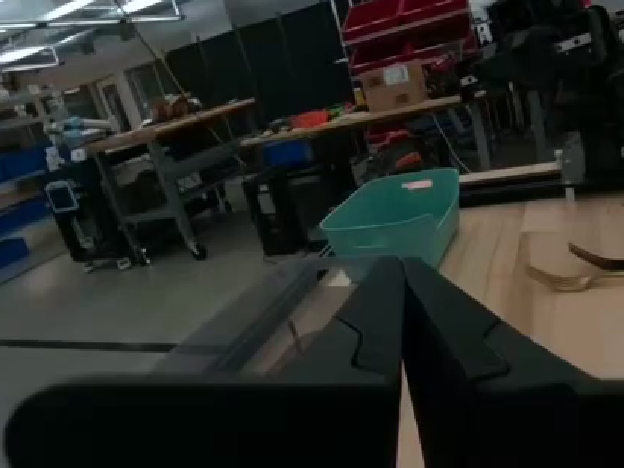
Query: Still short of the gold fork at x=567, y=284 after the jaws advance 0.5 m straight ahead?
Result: No.
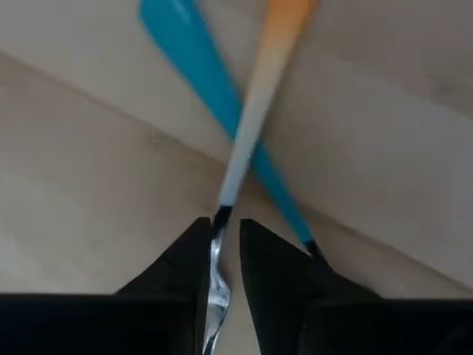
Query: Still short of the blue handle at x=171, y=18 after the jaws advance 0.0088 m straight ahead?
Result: Yes.
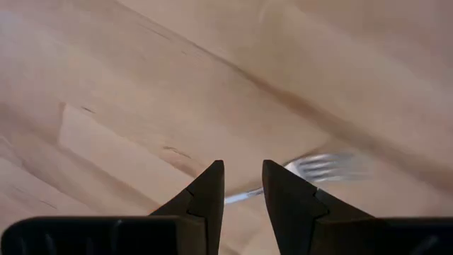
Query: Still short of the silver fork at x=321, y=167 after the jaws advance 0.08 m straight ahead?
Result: No.
